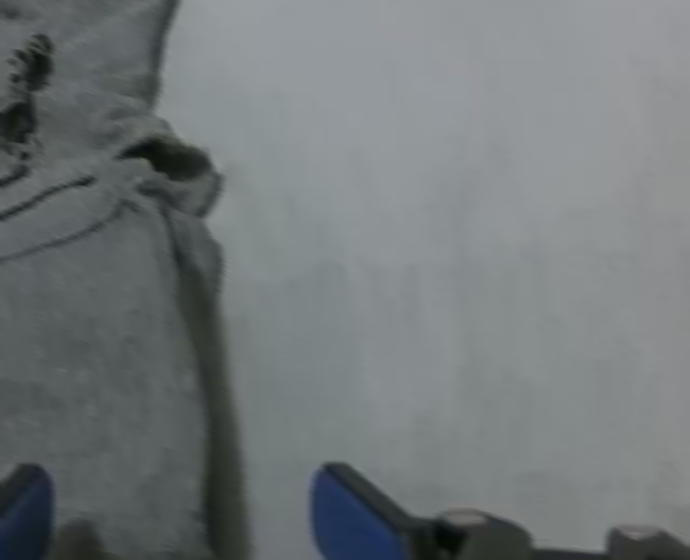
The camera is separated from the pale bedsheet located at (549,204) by 207 mm.
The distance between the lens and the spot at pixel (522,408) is 170 mm.
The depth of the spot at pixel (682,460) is 153 mm.
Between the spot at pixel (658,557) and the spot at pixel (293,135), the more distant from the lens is the spot at pixel (293,135).
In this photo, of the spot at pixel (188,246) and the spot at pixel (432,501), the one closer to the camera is the spot at pixel (432,501).
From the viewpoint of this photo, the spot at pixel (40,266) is 219 mm away.
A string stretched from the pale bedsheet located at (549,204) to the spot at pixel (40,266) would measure 144 mm.
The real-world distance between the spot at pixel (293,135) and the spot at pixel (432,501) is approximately 131 mm.
